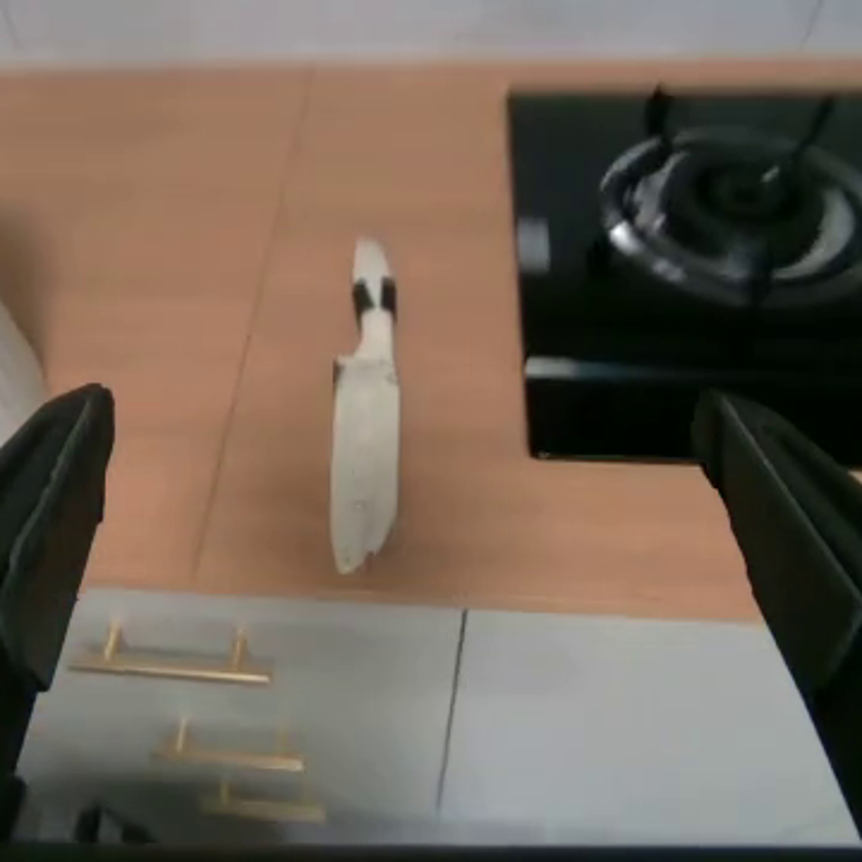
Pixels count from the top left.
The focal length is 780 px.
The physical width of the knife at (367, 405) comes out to 3.9 cm.
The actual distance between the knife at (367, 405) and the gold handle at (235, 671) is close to 21.4 cm.
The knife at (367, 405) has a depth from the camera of 49.4 cm.
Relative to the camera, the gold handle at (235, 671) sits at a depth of 54.9 cm.
